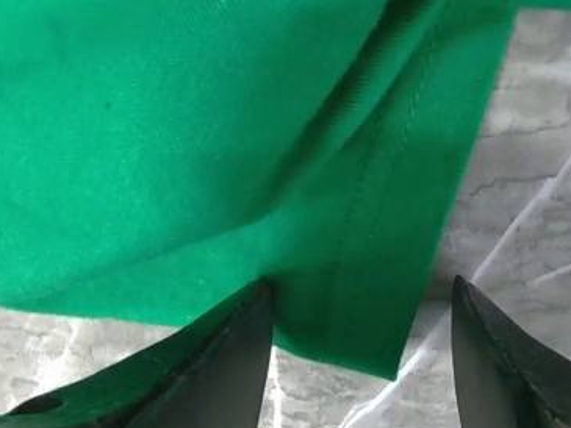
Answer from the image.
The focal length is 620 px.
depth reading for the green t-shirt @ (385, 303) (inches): 5.7
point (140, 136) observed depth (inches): 3.8
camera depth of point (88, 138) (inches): 4.2
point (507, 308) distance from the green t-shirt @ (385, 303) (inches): 1.2
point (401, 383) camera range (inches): 6.4
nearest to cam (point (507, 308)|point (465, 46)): point (465, 46)
